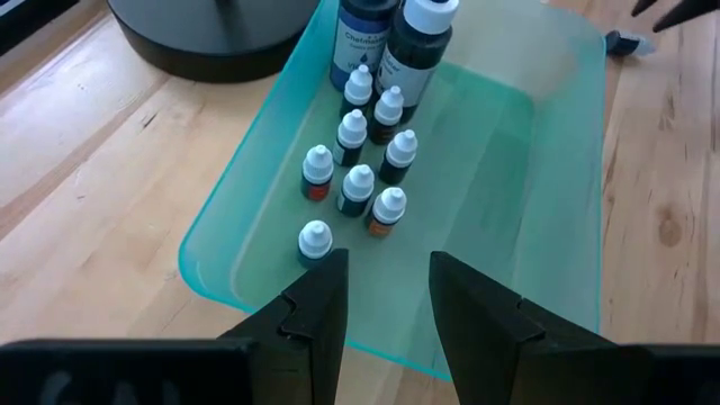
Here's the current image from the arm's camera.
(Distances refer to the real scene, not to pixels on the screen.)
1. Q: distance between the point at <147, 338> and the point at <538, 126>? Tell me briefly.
Around 30.8 cm, point to point.
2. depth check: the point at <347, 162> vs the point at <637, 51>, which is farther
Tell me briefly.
It's the point at <637, 51>.
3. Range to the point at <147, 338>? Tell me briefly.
I'd estimate 19.2 cm.
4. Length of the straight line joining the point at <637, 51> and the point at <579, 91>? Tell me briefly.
Best guess: 16.7 cm.
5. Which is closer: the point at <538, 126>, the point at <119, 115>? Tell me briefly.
It looks like the point at <119, 115> is nearer.
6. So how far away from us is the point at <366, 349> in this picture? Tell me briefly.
Roughly 20.4 cm.
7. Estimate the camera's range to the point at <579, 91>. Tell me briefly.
About 25.3 cm.
